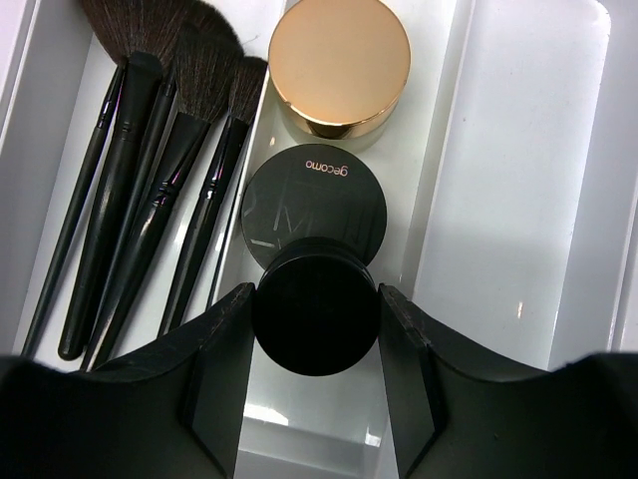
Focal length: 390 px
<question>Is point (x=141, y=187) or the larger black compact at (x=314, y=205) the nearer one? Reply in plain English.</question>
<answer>For point (x=141, y=187) versus the larger black compact at (x=314, y=205), closer to the camera is the larger black compact at (x=314, y=205).</answer>
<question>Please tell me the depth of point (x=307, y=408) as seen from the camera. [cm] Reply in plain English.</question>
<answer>The distance from the camera to point (x=307, y=408) is 18.9 centimetres.</answer>
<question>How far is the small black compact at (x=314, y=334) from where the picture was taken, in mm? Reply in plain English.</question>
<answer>The small black compact at (x=314, y=334) appears at a camera distance of 139 millimetres.</answer>
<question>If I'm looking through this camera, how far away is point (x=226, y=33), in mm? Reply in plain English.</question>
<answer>Seen from the camera, point (x=226, y=33) lies at a depth of 192 millimetres.</answer>
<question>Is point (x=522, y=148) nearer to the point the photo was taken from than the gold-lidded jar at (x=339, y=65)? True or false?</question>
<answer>false</answer>
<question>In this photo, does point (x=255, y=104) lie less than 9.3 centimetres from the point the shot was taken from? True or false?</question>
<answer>false</answer>
